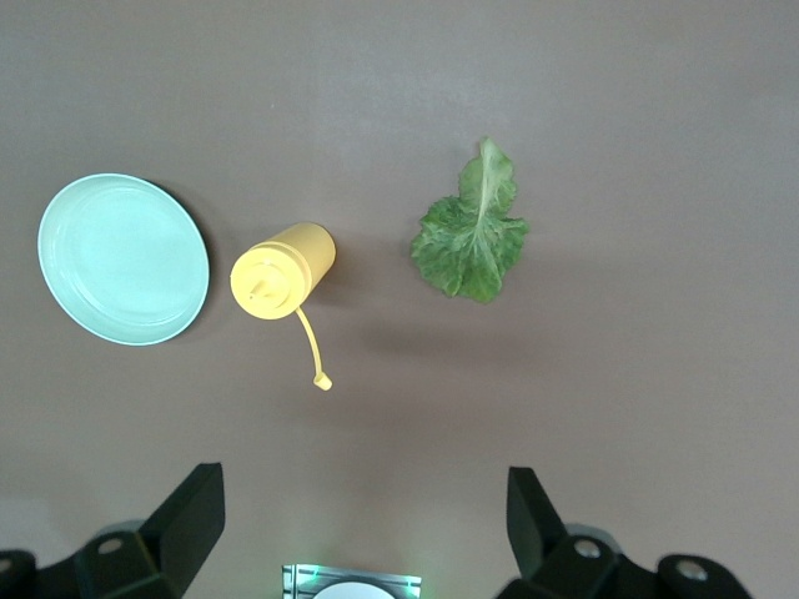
how far left-right is the leaf relative to the hand
a. left by 8.5 cm
b. right by 8.5 cm
=> b
Measure the gap from the fingertips to the yellow squeeze bottle.
a. 25.3 cm
b. 44.7 cm
=> a
if the hand moves 60 cm straight ahead, does it still fall short of the leaf
a. No
b. Yes
=> a
